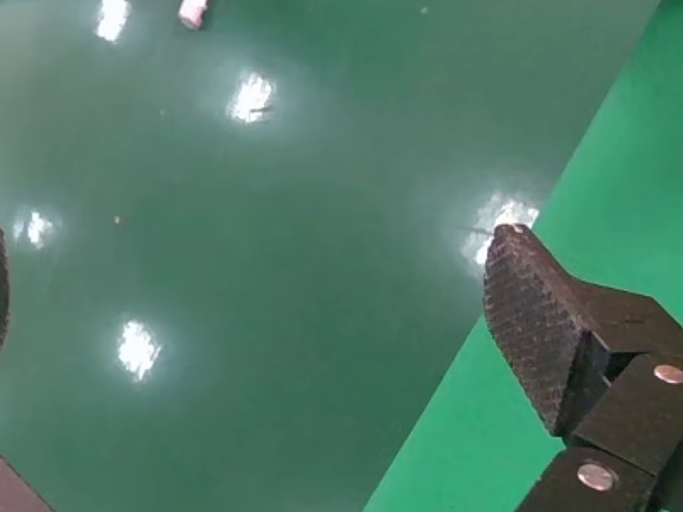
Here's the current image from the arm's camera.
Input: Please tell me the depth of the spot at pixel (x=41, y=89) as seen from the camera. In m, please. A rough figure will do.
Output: 2.13 metres
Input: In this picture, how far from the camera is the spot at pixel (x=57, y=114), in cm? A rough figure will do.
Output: 206 centimetres
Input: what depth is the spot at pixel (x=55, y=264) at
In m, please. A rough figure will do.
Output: 2.00 metres
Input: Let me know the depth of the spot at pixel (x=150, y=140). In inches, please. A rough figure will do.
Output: 70 inches
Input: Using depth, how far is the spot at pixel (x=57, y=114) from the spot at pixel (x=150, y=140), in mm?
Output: 478 millimetres
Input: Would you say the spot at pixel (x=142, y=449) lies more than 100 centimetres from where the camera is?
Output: yep
